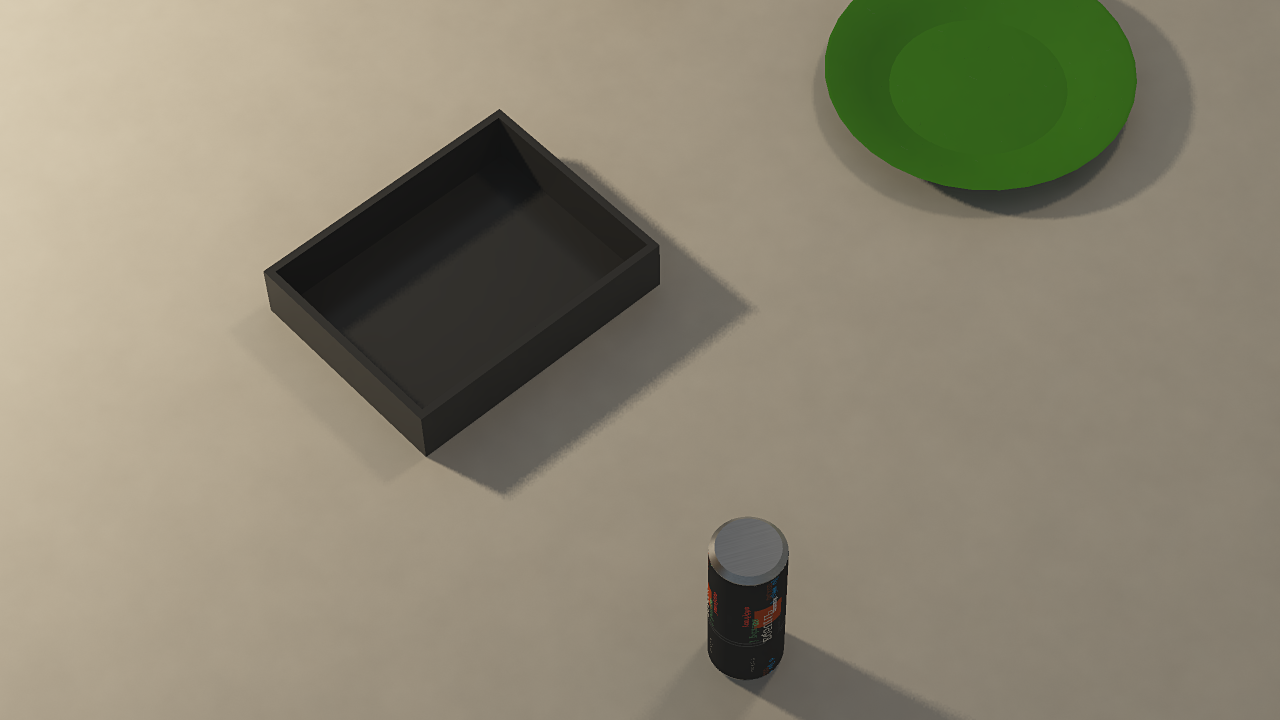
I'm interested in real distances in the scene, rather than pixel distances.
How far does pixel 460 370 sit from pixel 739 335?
210 mm

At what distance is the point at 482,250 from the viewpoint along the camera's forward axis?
2224 millimetres

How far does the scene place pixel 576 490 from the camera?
209.8 centimetres

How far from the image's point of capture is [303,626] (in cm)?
203.6

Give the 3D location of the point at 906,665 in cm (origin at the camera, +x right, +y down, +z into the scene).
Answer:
(18.4, 21.1, 201.0)

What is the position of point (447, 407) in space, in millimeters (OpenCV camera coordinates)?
(-139, 34, 2094)

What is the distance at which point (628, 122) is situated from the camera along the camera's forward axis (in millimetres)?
2300

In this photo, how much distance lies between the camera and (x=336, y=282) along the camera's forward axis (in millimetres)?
2208

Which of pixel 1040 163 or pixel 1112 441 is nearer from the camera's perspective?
pixel 1112 441

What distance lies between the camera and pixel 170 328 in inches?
86.17

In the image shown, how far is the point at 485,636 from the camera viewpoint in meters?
2.029

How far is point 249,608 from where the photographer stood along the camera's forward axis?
204.5 cm

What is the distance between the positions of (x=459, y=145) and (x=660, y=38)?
0.220 m

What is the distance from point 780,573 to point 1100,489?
307 millimetres

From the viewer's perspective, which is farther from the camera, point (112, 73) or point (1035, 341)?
point (112, 73)

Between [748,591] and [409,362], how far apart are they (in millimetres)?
385

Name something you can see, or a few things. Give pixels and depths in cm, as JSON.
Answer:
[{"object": "tray", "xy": [463, 280], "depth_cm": 220.7}, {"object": "can", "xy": [747, 597], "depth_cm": 191.1}]
